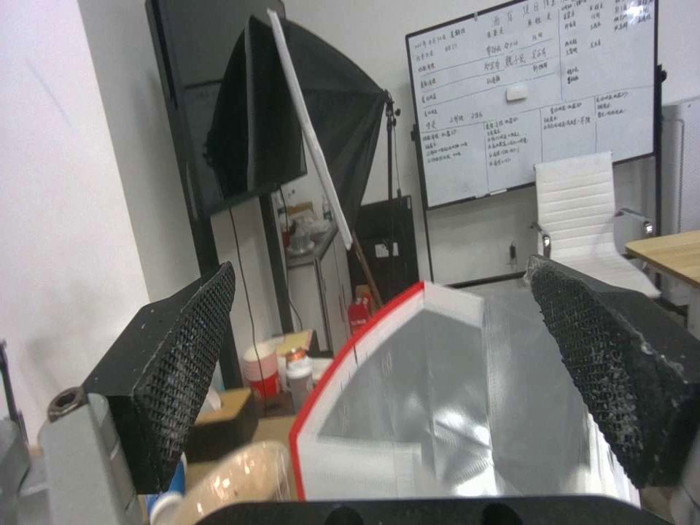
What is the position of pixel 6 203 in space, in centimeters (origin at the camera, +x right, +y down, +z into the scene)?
(-67.2, -9.1, 68.4)

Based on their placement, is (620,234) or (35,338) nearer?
(35,338)

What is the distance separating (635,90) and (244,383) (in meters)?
2.458

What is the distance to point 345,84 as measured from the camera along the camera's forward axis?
1287 mm

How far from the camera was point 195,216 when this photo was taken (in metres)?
0.886

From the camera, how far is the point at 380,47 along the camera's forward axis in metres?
2.321

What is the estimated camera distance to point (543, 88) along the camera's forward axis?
211.1 cm

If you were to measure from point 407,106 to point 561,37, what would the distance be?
0.940 metres

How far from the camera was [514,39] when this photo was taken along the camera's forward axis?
6.849 ft

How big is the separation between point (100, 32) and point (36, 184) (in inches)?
12.10

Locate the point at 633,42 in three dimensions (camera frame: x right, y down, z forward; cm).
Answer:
(162.1, -95.4, 198.8)

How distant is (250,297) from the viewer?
1264mm

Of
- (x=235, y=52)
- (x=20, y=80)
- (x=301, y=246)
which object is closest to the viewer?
(x=20, y=80)

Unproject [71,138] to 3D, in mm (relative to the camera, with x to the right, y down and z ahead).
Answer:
(-551, -187, 691)

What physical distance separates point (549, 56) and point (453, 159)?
693mm

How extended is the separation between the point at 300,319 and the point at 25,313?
3.884ft

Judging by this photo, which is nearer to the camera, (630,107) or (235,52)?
(235,52)

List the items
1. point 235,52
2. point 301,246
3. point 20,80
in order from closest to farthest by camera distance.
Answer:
point 20,80 < point 235,52 < point 301,246

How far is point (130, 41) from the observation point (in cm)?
86.3

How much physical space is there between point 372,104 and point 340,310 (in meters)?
1.007

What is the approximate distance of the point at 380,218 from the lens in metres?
2.535

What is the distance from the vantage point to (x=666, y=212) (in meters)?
2.196

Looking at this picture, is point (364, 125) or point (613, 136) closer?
point (364, 125)
